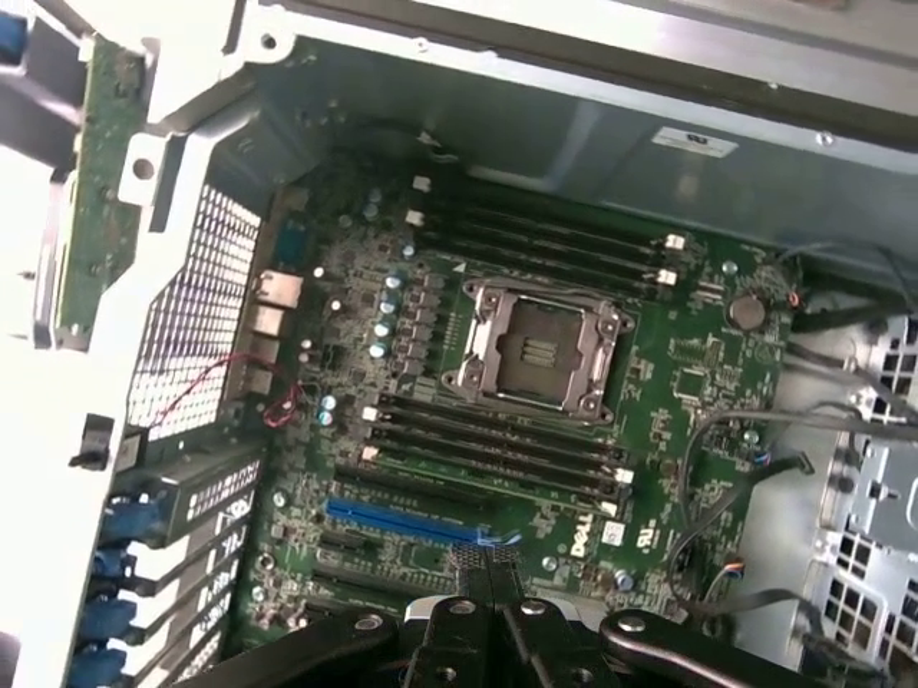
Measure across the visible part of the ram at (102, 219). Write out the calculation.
Physical size ≈ 16.3 cm
Opposite edges: (85, 348), (125, 50)
Apparent size = √((125 - 85)² + (348 - 50)²) = 301 px
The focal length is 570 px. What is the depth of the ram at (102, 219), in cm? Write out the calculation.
Distance = focal length × physical size / apparent size = 570 × 16.3 / 301 = 30.9 cm
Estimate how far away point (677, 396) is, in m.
0.335
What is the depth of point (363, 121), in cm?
28.3
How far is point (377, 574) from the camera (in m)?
0.338
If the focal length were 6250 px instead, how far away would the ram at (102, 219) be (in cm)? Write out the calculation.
Distance = focal length × physical size / apparent size = 6250 × 16.3 / 301 = 338.5 cm
